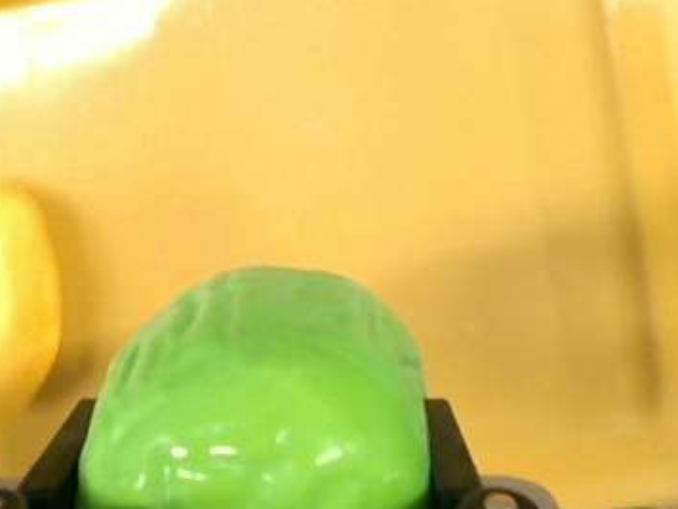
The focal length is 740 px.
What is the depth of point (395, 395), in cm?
13.9
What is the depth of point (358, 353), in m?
0.144
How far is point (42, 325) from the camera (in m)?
0.287
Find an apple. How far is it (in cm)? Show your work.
Position in the image: (250, 456)
Edges: (82, 452), (429, 452)
Size in the image = 429 - 82 = 347 px
Real size ≈ 6.2 cm
Depth = focal length × real size / size in the image = 740 × 6.2 / 347 = 13.2 cm
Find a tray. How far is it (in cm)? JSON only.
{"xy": [673, 65], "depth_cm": 27.3}
